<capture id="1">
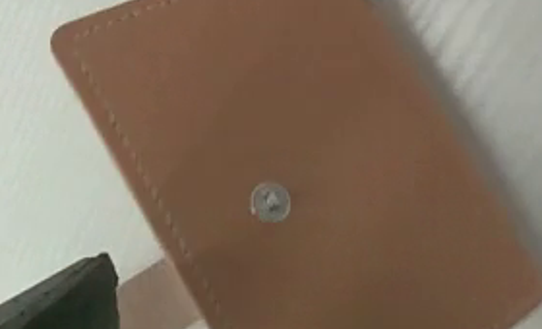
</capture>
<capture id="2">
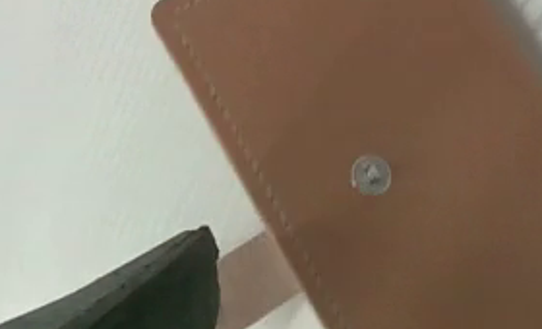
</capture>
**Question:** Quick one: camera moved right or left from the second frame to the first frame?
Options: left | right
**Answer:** right

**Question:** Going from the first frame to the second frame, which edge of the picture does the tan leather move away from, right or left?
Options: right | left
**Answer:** left

